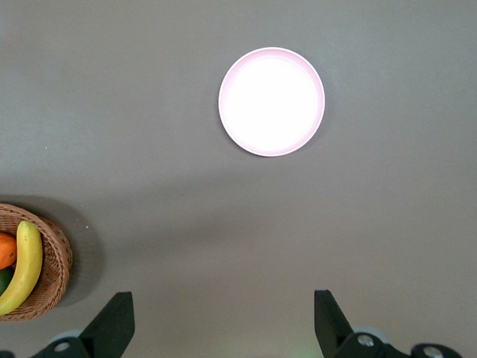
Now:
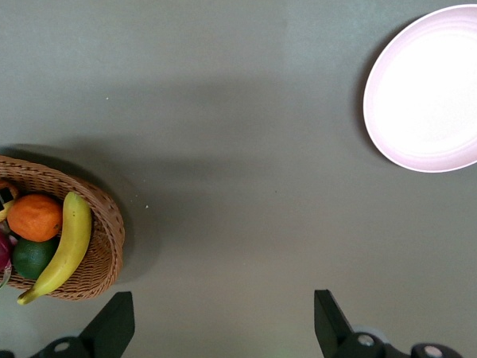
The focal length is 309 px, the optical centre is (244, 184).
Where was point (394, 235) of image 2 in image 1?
[277, 210]
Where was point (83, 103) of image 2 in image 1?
[29, 155]
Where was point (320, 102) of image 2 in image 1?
[197, 123]
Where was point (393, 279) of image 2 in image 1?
[288, 247]
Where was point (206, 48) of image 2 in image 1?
[112, 101]
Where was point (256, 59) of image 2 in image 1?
[147, 102]
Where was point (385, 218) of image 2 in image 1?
[266, 198]
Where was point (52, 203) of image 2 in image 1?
[7, 236]
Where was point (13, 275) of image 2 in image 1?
out of view
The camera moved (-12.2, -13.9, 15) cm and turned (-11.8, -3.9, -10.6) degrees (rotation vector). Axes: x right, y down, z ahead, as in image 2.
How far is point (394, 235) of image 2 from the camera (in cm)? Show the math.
In image 1: (277, 210)
Lens distortion: small
Without the rotation = (277, 210) rotated by (11.8, 3.9, 10.6) degrees = (299, 154)
Disparity in x = 299 - 394 = -95 px
Pixels from centre = 299 - 244 = 55 px
Depth = (focal length × move right - pixels from centre × move ahead) / disparity = (309 × (-12.2) - 55 × 15) / (-95) = (-3769.8 - 825) / (-95) = -4594.8 / (-95) = 48.4 cm
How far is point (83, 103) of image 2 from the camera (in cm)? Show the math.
In image 1: (29, 155)
Lens distortion: small
Without the rotation = (29, 155) rotated by (11.8, 3.9, 10.6) degrees = (63, 53)
Disparity in y = 53 - 103 = -50 px
Pixels from centre = 53 - 184 = -131 px
Depth = (focal length × move down - pixels from centre × move ahead) / disparity = (309 × (-13.9) - (-131) × 15) / (-50) = (-4295.1 - (-1965)) / (-50) = -2330.1 / (-50) = 46.6 cm
